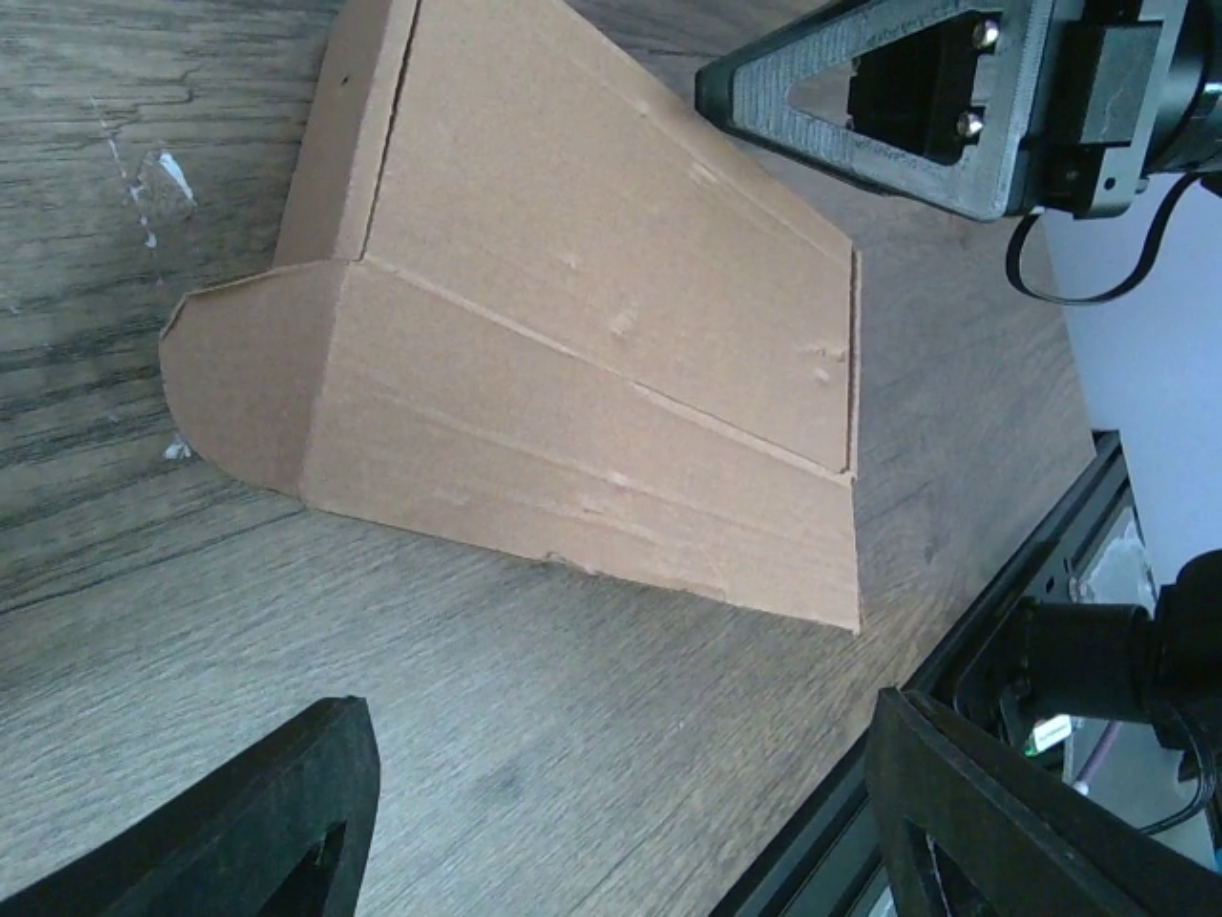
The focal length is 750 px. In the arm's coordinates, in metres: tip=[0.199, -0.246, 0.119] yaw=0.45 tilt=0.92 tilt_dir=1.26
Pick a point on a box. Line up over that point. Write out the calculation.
Box: pixel (545, 329)
Spot straight below the gripper: (306, 677)
Gap right in the picture ~ 0.029 m
Gap up in the picture ~ 0.078 m
Picture right, in the arm's axes = (cos(yaw), sin(yaw)) = (cos(0.45), sin(0.45)) = (0.900, 0.435)
Picture up, in the arm's axes = (-sin(yaw), cos(yaw)) = (-0.435, 0.900)
Move = gap right * picture right + gap up * picture up = 0.029 * (0.900, 0.435) + 0.078 * (-0.435, 0.900) = (-0.008, 0.083) m
New position = tip + move = (0.199, -0.246) + (-0.008, 0.083) = (0.191, -0.163) m
Distance to move = sqrt((-0.008)**2 + 0.083**2) = 0.083 m
Lined up before moving (within 0.02 m)? 0.083 >= 0.02, so no
